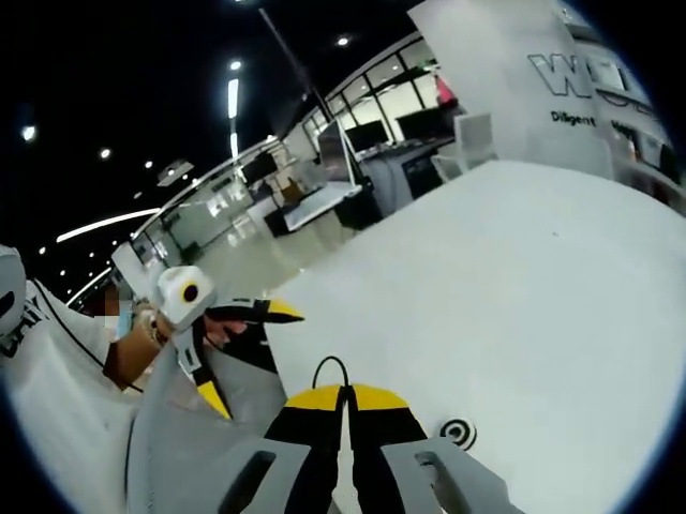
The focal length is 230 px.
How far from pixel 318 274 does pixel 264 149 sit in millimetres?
5422

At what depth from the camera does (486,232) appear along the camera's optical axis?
431 mm

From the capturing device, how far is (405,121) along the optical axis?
9.348 ft

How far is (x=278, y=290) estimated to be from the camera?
59.3 centimetres

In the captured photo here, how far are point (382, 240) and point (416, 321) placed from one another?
30.7 centimetres

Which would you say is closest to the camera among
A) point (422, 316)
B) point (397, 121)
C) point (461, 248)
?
point (422, 316)

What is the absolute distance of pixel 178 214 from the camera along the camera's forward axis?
4.204m

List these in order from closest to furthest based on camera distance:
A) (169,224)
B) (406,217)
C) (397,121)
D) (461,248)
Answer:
(461,248) < (406,217) < (397,121) < (169,224)

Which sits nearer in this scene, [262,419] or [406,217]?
[262,419]

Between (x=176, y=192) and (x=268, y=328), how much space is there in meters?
5.655

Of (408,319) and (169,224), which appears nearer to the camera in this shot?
(408,319)

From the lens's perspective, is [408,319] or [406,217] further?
[406,217]

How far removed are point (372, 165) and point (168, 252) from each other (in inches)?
199.87

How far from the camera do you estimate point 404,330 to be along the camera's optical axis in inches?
12.91

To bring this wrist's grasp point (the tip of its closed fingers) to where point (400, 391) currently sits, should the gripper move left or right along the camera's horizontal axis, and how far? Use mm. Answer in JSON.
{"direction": "right", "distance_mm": 64}

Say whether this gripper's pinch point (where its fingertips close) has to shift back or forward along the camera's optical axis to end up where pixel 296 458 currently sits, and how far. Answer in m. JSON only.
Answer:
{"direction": "back", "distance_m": 0.080}

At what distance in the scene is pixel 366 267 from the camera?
20.29 inches

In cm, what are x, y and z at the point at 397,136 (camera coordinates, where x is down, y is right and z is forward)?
(-242.1, 90.7, 342.3)

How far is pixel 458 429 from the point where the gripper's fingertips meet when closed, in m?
0.147

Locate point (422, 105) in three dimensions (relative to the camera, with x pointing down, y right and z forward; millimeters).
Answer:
(-2516, 1154, 2571)

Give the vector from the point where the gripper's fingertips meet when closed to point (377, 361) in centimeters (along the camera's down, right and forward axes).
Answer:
(6.4, 4.1, 17.6)

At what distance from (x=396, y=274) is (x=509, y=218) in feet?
1.064

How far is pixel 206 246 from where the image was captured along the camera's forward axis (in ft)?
15.269

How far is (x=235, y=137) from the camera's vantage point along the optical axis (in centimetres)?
376.2

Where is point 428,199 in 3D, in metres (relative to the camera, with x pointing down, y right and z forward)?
(-0.248, 0.279, 0.704)

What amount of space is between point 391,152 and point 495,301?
218.6cm

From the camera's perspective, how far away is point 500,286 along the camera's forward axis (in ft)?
1.008
